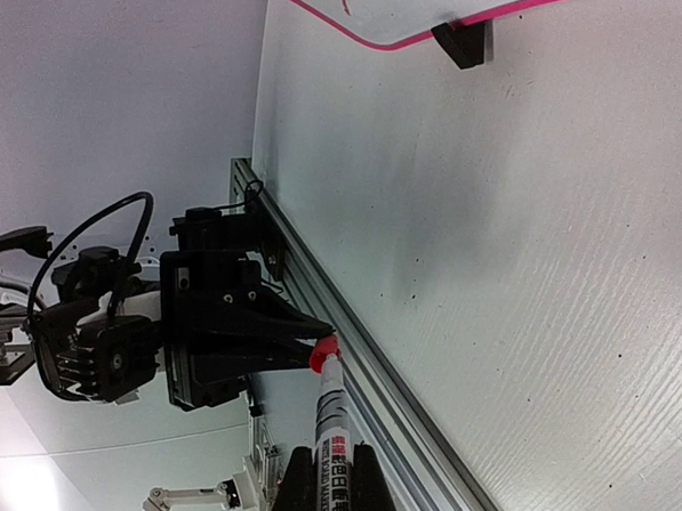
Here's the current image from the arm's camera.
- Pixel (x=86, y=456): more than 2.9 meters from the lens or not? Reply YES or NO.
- NO
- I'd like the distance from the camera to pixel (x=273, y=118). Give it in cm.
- Roughly 58.6 centimeters.
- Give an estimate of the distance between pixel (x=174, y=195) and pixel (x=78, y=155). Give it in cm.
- Around 20.3 centimeters.
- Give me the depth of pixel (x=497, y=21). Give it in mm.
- I'd estimate 193 millimeters.
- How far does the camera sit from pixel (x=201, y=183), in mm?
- The camera is 713 millimeters from pixel (x=201, y=183).
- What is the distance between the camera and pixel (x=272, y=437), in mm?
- Pixel (x=272, y=437) sits about 780 millimeters away.
